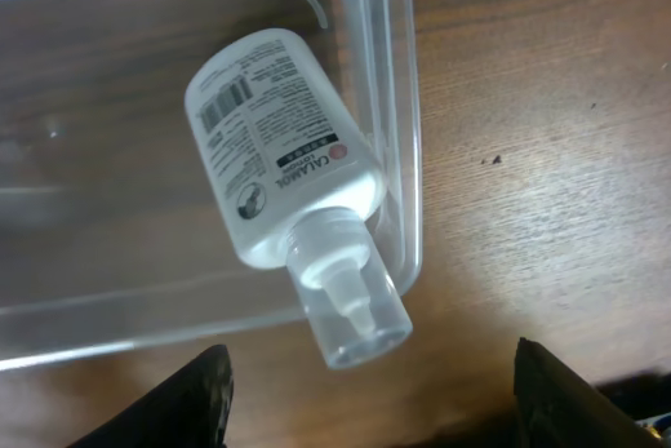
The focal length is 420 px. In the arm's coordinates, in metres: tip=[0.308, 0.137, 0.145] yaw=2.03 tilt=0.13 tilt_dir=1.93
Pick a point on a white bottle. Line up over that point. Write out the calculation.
White bottle: pixel (293, 172)
Going straight down, the gripper lands at: (340, 267)
Offset right in the image ~ -0.013 m
Offset up in the image ~ 0.023 m
Image right, in the arm's axes = (cos(yaw), sin(yaw)) = (cos(2.03), sin(2.03)) = (-0.443, 0.896)
Image up, in the arm's axes = (-sin(yaw), cos(yaw)) = (-0.896, -0.443)
Move = offset right * image right + offset up * image up = -0.013 * (-0.443, 0.896) + 0.023 * (-0.896, -0.443) = (-0.015, -0.022) m
Goal = tip + move = (0.308, 0.137) + (-0.015, -0.022) = (0.293, 0.115) m
Length of the move = sqrt((-0.015)**2 + (-0.022)**2) = 0.027 m
Already lined up (within 0.02 m)? 0.027 >= 0.02, so no
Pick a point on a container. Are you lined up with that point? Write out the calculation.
Container: pixel (96, 267)
Going straight down, the gripper lands at: (340, 267)
Offset right in the image ~ -0.136 m
Offset up in the image ~ -0.061 m
Image right, in the arm's axes = (cos(yaw), sin(yaw)) = (cos(2.03), sin(2.03)) = (-0.443, 0.896)
Image up, in the arm's axes = (-sin(yaw), cos(yaw)) = (-0.896, -0.443)
Move = offset right * image right + offset up * image up = -0.136 * (-0.443, 0.896) + (-0.061) * (-0.896, -0.443) = (0.115, -0.095) m
Goal = tip + move = (0.308, 0.137) + (0.115, -0.095) = (0.423, 0.042) m
Length of the move = sqrt(0.115**2 + (-0.095)**2) = 0.149 m
Lined up (within 0.02 m)? 0.149 >= 0.02, so no
